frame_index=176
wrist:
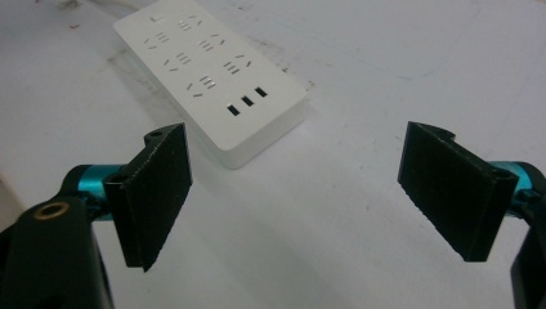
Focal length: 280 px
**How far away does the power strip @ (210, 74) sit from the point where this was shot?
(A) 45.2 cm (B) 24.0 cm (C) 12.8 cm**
B

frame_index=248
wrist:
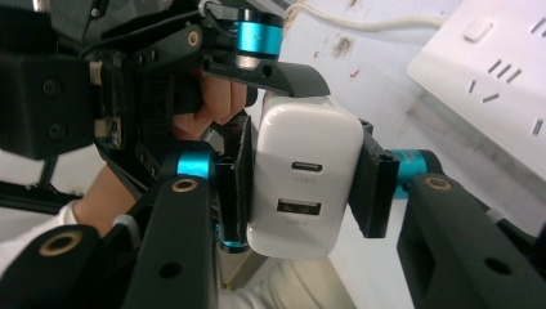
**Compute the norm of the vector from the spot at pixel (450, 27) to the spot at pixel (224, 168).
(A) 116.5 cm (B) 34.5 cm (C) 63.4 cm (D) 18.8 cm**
D

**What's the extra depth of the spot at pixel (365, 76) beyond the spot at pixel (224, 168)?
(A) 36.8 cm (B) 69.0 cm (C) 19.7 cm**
C

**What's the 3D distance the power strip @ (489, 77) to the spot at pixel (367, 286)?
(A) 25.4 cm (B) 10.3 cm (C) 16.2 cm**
C

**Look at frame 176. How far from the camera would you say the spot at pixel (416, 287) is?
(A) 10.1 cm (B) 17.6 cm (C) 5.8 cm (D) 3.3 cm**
B

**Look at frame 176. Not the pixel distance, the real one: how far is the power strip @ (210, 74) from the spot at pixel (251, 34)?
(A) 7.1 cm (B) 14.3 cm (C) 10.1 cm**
C

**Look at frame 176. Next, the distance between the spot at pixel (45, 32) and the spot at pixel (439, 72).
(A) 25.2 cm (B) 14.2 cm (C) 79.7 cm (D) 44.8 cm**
D

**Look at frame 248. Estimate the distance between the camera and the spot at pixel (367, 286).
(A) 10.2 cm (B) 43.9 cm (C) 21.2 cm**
C

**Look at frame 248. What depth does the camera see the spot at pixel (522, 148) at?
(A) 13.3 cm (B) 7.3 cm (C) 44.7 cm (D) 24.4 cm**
A

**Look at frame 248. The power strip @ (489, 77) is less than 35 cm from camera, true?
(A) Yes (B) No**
A

